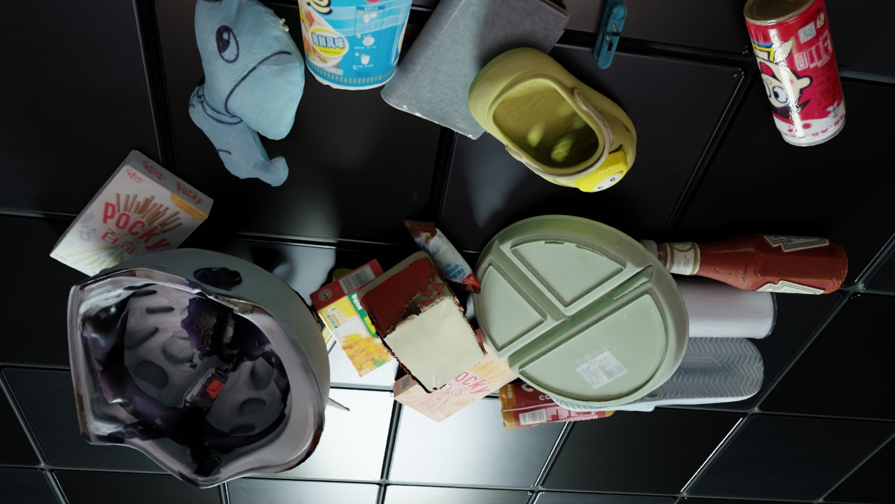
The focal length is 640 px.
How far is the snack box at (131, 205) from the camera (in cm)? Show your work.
Opposite edges: (171, 173), (87, 275)
True size across the view ≈ 13.0 cm
Size in the image = √((171 - 87)² + (275 - 173)²) = 132 px
Depth = focal length · true size / size in the image = 640 · 13.0 / 132 = 63.0 cm
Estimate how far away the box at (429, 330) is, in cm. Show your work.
Opposite edges: (387, 271), (456, 377)
True size across the view ≈ 13.1 cm
Size in the image = √((456 - 387)² + (377 - 271)²) = 126 px
Depth = focal length · true size / size in the image = 640 · 13.1 / 126 = 66.5 cm
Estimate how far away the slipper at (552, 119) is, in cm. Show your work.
Opposite edges: (479, 71), (625, 175)
True size across the view ≈ 14.8 cm
Size in the image = √((625 - 479)² + (175 - 71)²) = 179 px
Depth = focal length · true size / size in the image = 640 · 14.8 / 179 = 52.9 cm
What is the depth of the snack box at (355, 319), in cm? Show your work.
Opposite edges: (342, 276), (388, 362)
True size across the view ≈ 10.6 cm
Size in the image = √((388 - 342)² + (362 - 276)²) = 98 px
Depth = focal length · true size / size in the image = 640 · 10.6 / 98 = 69.2 cm
